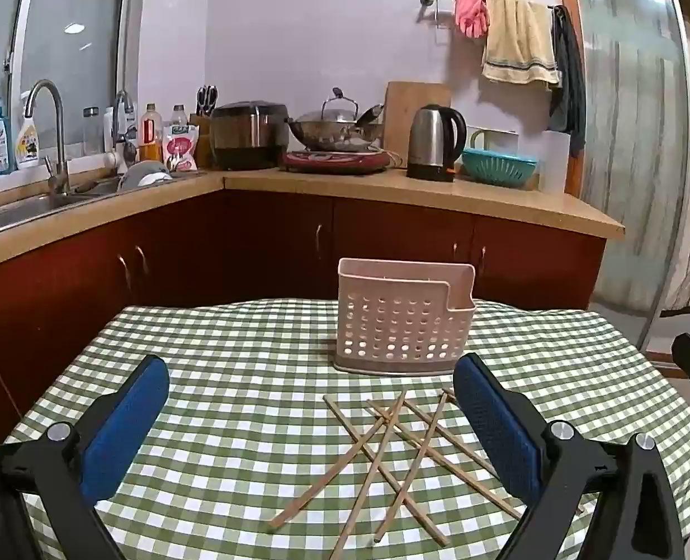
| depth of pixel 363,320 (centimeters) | 43.8 |
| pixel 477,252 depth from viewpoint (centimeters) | 81.4 |
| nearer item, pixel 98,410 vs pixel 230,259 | pixel 98,410 |
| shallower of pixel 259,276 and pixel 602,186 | pixel 259,276 |
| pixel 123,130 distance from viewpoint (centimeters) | 100.8 |
